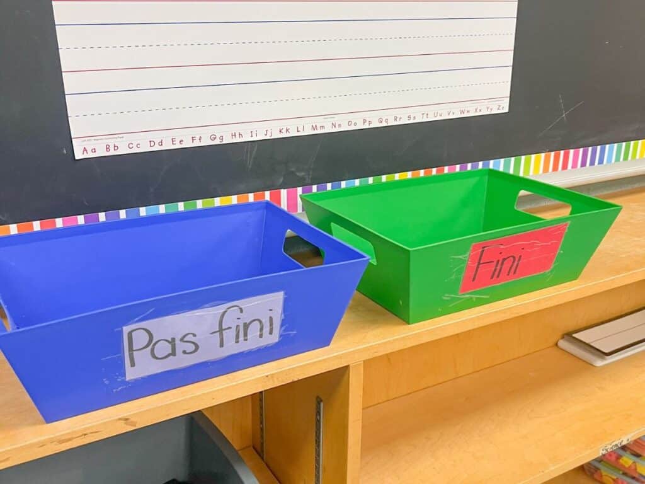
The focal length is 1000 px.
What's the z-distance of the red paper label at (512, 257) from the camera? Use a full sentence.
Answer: The range from the camera to the red paper label at (512, 257) is 1.139 m.
